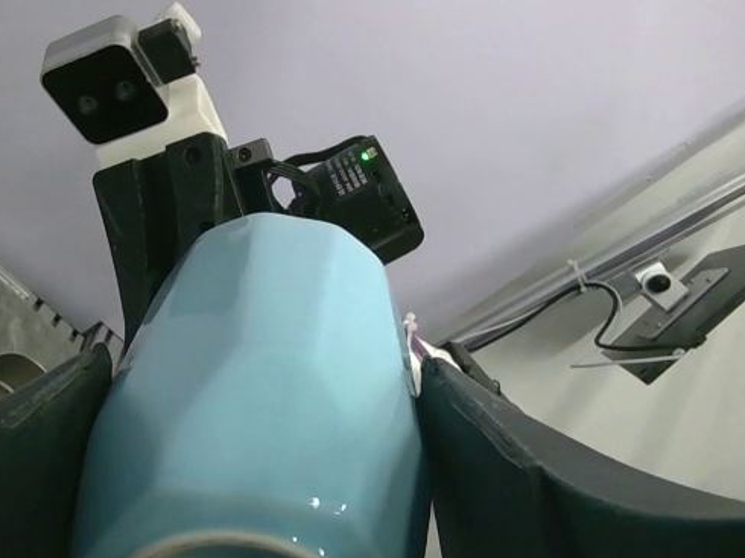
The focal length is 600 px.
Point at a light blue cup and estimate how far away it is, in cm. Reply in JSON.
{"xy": [254, 500], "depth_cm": 9.2}
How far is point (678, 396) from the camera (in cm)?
100.3
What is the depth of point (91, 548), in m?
0.098
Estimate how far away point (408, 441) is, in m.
0.120
